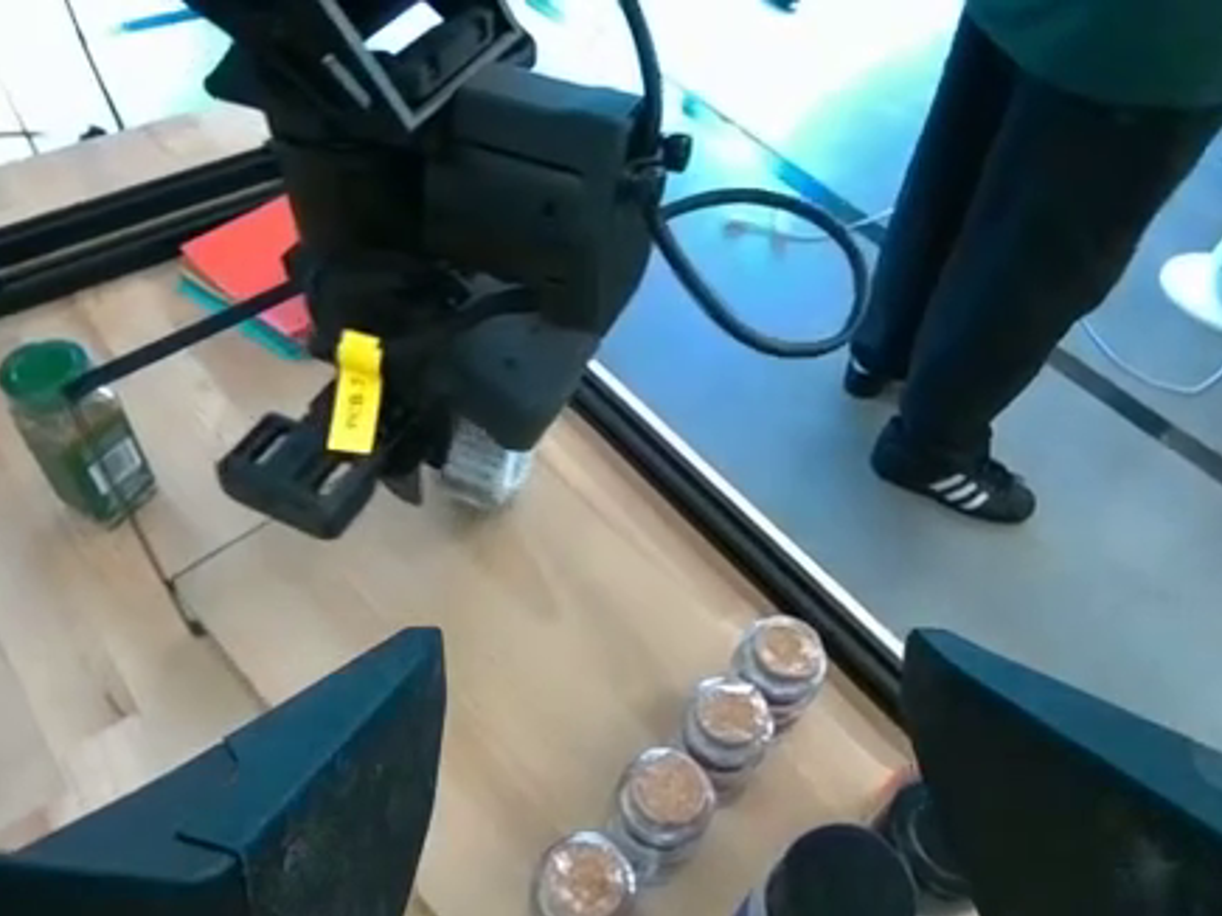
At its longest, the jar at 80,436 measures roughly 11 centimetres.
To fit around the jar at 80,436, the fingers should spread 5 centimetres.
